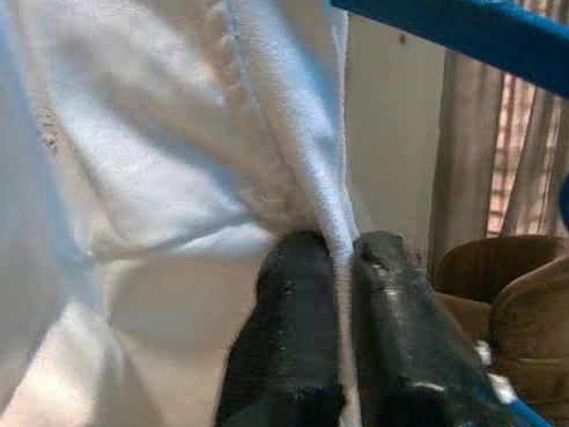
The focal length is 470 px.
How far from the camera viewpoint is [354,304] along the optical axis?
2.91 inches

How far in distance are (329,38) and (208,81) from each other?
0.02 metres

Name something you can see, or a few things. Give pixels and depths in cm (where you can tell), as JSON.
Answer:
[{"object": "hanger", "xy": [481, 39]}, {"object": "white garment", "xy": [135, 151], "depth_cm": 10.2}]

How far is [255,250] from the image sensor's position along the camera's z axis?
0.306 ft

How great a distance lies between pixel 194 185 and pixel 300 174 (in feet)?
0.09

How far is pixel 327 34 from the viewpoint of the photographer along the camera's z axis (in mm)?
73

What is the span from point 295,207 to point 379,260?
0.76 inches

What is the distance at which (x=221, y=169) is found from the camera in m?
0.09

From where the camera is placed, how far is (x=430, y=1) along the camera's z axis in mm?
67

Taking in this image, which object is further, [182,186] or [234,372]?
[182,186]

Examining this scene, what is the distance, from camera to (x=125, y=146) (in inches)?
4.04

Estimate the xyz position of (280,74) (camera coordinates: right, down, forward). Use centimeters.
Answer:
(-0.1, -2.2, 7.5)

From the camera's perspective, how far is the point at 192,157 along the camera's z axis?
9.6cm

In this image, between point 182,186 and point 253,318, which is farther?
point 182,186

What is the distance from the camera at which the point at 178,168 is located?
0.10 m

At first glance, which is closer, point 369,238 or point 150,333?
point 369,238

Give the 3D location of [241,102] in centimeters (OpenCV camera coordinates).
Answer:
(-0.7, -1.9, 8.1)
